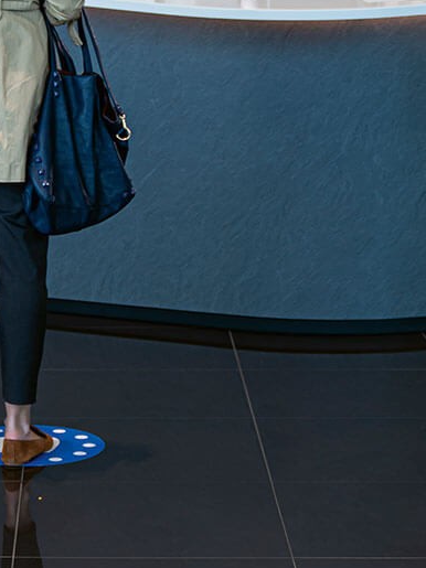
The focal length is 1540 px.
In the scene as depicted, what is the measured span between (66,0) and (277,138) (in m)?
1.20

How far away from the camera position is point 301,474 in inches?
134

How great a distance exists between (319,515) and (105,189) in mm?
800

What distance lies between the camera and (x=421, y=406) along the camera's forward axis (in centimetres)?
384

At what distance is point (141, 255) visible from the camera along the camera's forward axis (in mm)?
4377

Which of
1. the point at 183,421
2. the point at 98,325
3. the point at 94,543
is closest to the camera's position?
the point at 94,543

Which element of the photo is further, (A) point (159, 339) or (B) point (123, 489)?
(A) point (159, 339)

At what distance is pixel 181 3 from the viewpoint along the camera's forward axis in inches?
158

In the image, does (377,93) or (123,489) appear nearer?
(123,489)

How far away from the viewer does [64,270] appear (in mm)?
4456

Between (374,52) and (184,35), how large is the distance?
0.51 meters

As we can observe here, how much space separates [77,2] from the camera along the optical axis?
3.13 metres

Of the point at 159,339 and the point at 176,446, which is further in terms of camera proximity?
the point at 159,339

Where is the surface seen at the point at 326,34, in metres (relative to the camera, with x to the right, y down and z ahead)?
(0.30, -0.66, 4.08)

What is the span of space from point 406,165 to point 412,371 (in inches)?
22.1

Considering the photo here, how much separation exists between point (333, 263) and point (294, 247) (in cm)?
12

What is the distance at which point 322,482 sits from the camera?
3357mm

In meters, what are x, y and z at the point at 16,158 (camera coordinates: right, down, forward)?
(-0.41, -0.26, 3.14)

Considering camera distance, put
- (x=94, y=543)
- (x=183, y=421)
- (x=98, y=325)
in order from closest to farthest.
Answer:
(x=94, y=543)
(x=183, y=421)
(x=98, y=325)

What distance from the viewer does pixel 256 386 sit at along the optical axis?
13.0 ft

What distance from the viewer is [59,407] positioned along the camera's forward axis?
12.4 feet

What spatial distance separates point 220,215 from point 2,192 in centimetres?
117

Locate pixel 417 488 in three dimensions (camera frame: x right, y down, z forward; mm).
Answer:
(434, 432, 3341)
